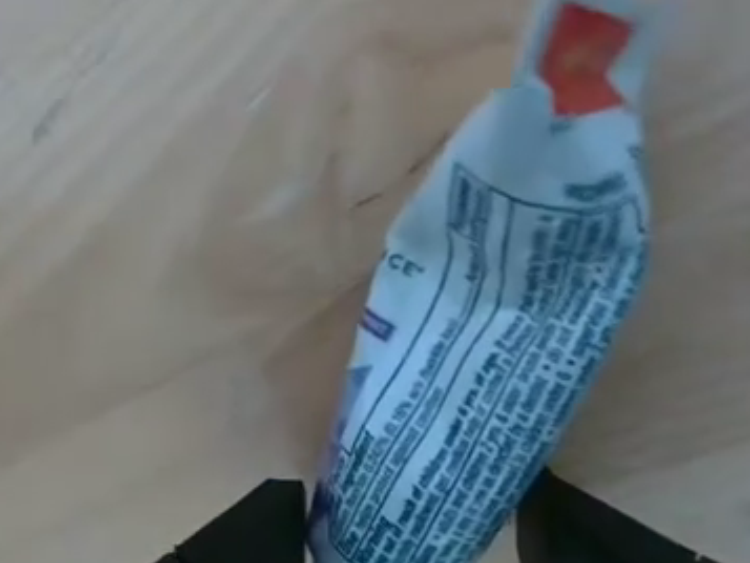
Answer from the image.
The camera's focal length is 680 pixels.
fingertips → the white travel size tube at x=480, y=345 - 4 centimetres
